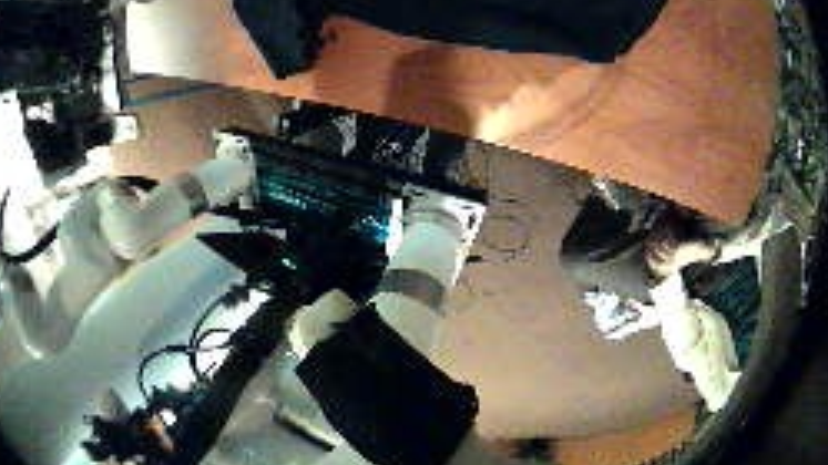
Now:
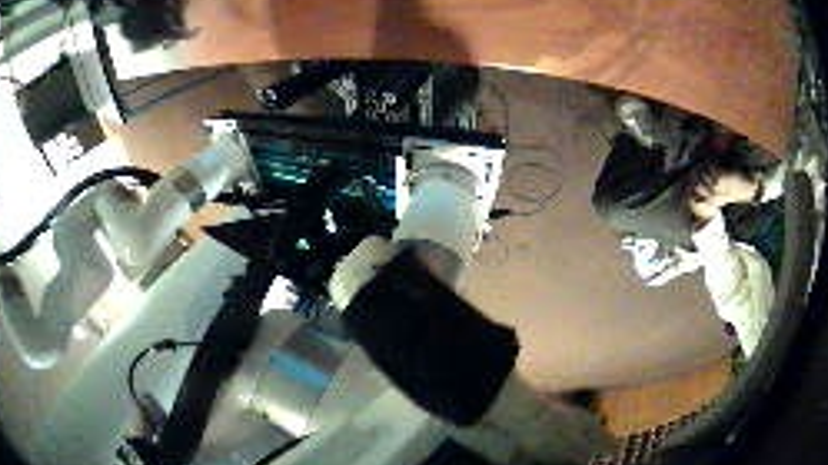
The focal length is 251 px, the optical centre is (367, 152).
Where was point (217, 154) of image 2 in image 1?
[223, 166]
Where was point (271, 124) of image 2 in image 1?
[276, 148]
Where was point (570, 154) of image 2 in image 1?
[542, 211]
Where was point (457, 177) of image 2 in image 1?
[446, 222]
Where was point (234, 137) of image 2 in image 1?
[242, 154]
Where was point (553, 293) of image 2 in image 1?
[516, 342]
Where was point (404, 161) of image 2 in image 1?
[401, 202]
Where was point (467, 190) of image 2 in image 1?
[454, 235]
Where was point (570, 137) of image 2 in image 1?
[544, 195]
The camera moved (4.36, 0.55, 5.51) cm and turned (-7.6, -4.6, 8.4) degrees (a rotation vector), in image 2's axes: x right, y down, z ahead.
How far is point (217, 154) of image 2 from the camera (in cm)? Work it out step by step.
Match in image 1: (223, 166)
Lens distortion: too large to triangulate
Depth ≈ 47.5 cm
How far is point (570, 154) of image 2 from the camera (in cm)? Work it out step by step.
Match in image 1: (542, 211)
Lens distortion: too large to triangulate
Depth ≈ 88.0 cm
